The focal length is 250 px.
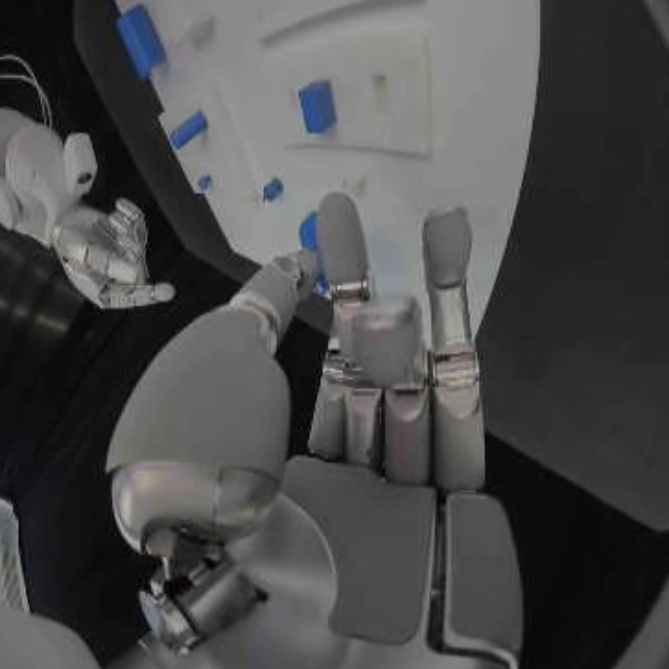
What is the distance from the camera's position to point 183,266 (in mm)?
1157

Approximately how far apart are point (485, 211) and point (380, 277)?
0.386 ft

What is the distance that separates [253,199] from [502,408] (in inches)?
14.27

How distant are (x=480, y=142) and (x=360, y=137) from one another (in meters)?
0.08

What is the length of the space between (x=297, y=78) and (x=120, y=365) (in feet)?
4.28

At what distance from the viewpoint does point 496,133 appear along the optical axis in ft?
0.33

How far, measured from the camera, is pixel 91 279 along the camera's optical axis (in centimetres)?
17.8

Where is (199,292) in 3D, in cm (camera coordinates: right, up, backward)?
(-64.1, 15.9, -108.1)

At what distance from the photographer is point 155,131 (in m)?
0.30

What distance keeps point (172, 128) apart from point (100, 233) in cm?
15.3

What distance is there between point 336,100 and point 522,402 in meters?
0.29

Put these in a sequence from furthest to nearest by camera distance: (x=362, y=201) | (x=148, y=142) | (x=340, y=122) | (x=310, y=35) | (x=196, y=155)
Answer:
(x=148, y=142) > (x=196, y=155) > (x=362, y=201) > (x=340, y=122) > (x=310, y=35)

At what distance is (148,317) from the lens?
3.457 ft

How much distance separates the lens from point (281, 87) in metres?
0.15

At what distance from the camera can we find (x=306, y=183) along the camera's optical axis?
213 millimetres

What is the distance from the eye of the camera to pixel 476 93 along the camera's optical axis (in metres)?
0.09

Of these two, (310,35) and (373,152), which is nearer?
(310,35)

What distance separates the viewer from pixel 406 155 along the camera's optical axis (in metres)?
0.14

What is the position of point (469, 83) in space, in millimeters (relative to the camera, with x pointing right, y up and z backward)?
(72, 98, -92)

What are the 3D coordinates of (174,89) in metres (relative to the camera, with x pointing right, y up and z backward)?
(-0.181, 0.230, -0.196)

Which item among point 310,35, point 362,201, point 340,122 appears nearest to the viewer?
point 310,35

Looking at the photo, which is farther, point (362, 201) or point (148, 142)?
point (148, 142)

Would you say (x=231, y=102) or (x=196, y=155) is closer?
(x=231, y=102)
